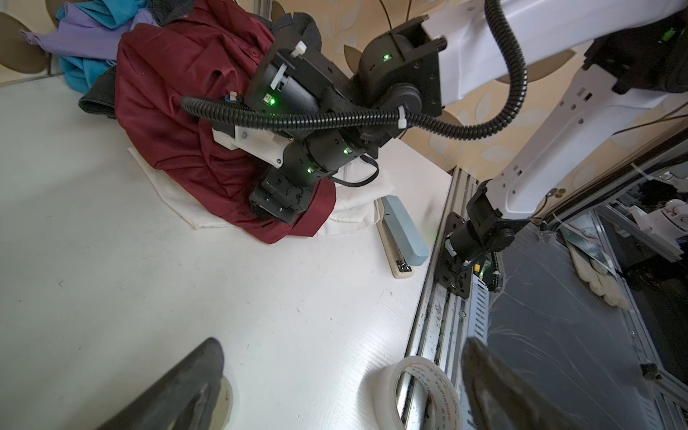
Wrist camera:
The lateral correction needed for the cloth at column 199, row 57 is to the left.
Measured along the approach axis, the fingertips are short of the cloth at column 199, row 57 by 0.258 m.
